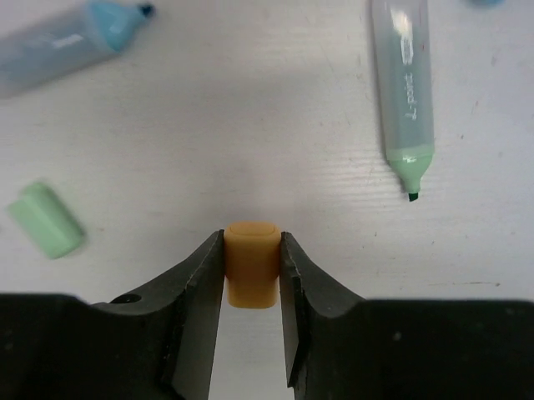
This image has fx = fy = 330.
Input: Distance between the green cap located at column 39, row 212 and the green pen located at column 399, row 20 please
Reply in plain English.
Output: That's roughly 21.3 centimetres.
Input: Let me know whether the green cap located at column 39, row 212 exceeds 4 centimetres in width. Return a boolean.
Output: false
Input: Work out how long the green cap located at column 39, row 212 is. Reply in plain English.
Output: I'd guess 4.3 centimetres.
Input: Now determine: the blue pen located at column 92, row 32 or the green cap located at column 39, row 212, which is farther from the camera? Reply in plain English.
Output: I'd go with the green cap.
